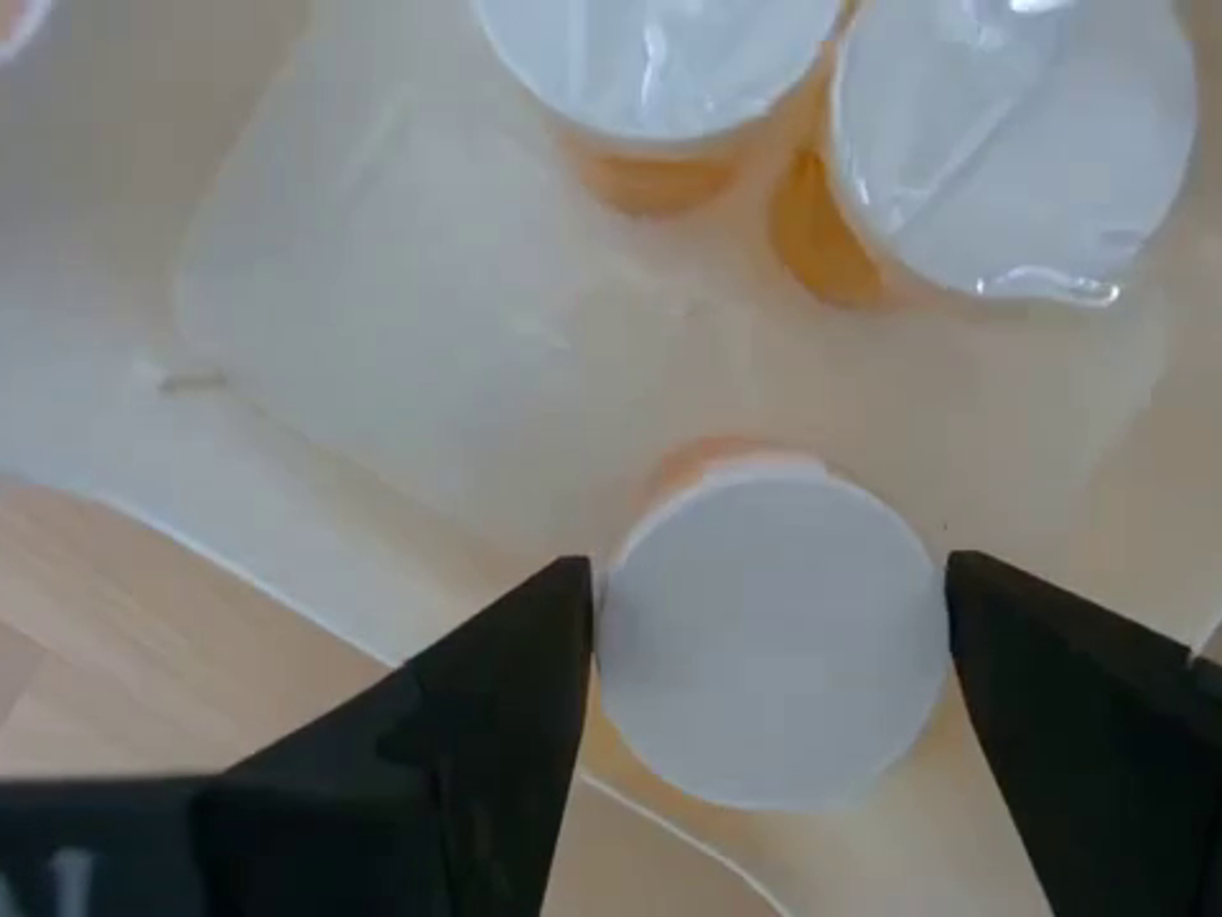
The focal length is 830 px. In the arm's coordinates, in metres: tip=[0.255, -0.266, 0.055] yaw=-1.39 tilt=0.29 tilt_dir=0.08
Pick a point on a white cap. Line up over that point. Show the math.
White cap: pixel (772, 638)
Where the gripper would land: (780, 601)
Error right in the picture ≈ -0.003 m
Error up in the picture ≈ -0.004 m
Picture right, in the arm's axes = (cos(yaw), sin(yaw)) = (cos(-1.39), sin(-1.39)) = (0.180, -0.984)
Picture up, in the arm's axes = (-sin(yaw), cos(yaw)) = (0.984, 0.180)
Move = error right × picture right + error up × picture up = -0.003 × (0.180, -0.984) + (-0.004) × (0.984, 0.180) = (-0.004, 0.002) m
Target = tip + move = (0.255, -0.266) + (-0.004, 0.002) = (0.251, -0.264) m
Distance to move = √((-0.004)² + 0.002²) = 0.004 m
Lined up to begin with (within 0.02 m)? 0.004 < 0.02, so yes
